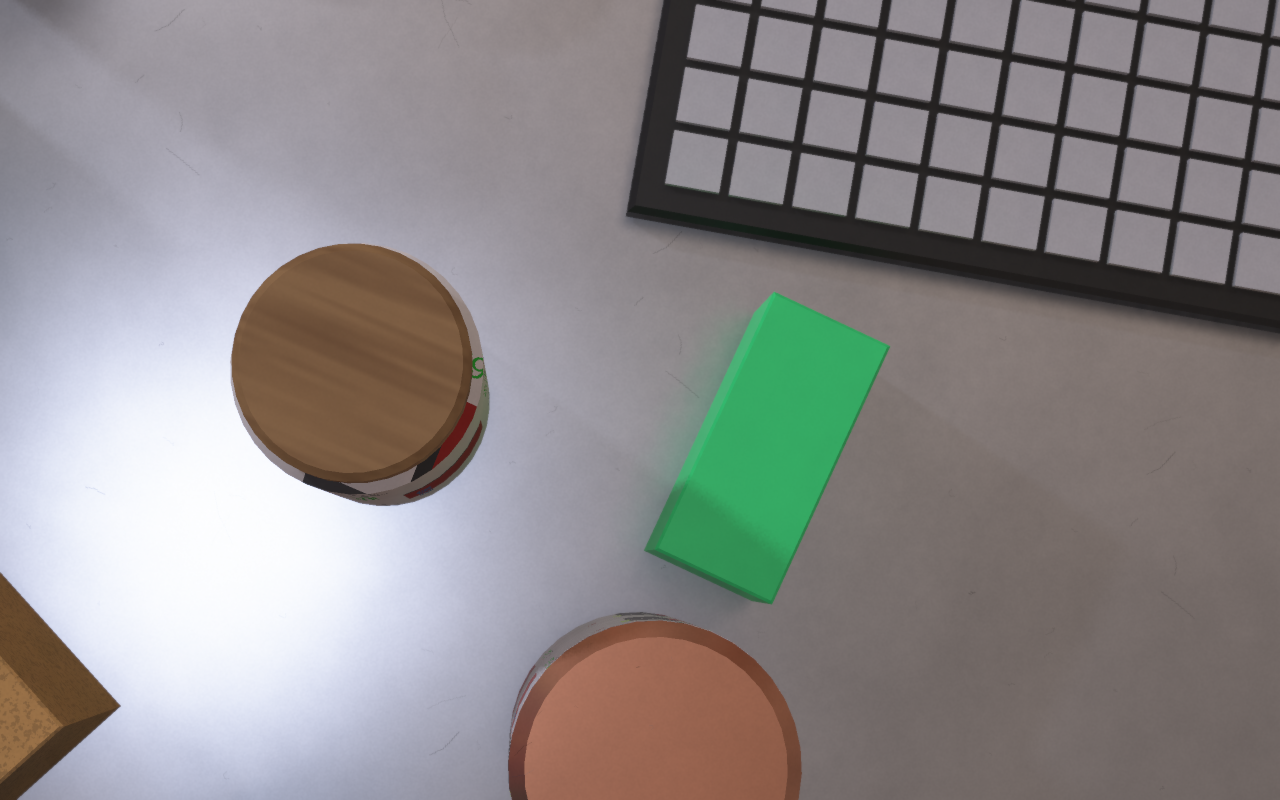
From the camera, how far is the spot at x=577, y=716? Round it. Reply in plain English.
Approximately 60 centimetres.
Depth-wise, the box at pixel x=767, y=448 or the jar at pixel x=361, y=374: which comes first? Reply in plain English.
The jar is closer.
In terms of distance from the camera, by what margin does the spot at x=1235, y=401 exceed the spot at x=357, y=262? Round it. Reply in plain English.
Roughly 16 centimetres.
